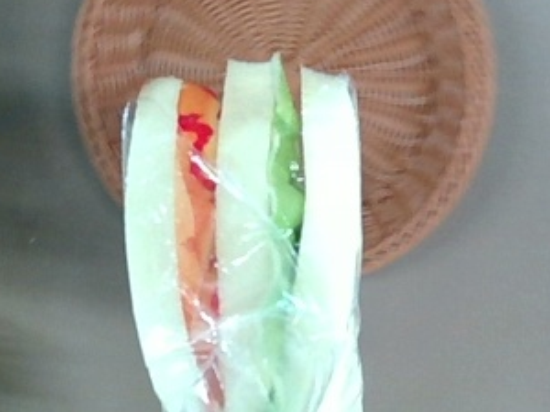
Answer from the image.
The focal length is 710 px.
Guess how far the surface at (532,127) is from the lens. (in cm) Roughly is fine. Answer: Roughly 53 centimetres.
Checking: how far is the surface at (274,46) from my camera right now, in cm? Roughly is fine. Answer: It's about 53 centimetres away.
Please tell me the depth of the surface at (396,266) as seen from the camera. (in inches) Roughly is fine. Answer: It's 23 inches away.
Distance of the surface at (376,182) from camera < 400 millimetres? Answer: no
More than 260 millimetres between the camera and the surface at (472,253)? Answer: yes
